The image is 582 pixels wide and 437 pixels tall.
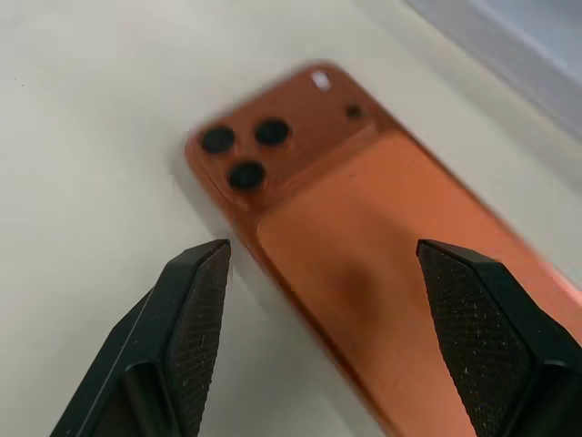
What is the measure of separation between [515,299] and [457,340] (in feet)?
0.06

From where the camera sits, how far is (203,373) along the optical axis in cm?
7.5

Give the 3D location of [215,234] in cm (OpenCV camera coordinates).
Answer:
(-2.8, 0.5, 13.2)

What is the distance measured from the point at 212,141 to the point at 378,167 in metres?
0.06

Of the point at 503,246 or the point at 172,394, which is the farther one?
the point at 503,246

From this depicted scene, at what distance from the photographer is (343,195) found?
0.410ft

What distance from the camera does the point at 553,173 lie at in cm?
14.2

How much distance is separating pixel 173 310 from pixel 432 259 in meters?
0.07

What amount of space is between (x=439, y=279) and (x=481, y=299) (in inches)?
0.77

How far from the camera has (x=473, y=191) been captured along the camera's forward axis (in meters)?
0.14

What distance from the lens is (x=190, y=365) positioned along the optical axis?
0.07 metres

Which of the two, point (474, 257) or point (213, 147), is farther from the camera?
point (213, 147)

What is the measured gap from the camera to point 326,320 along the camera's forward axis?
103mm

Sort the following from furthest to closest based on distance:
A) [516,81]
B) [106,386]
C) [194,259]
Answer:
[516,81] → [194,259] → [106,386]

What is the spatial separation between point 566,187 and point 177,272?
148 mm

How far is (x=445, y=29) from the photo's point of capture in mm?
173

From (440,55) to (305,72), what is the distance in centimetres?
6.9

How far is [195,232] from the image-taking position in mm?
133

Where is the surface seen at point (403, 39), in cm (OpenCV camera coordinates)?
(5.4, -8.7, 17.2)

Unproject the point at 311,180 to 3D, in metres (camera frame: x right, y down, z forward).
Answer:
(0.007, -0.014, 0.128)

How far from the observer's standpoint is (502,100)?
0.16 m

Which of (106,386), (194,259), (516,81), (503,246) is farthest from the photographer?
(516,81)
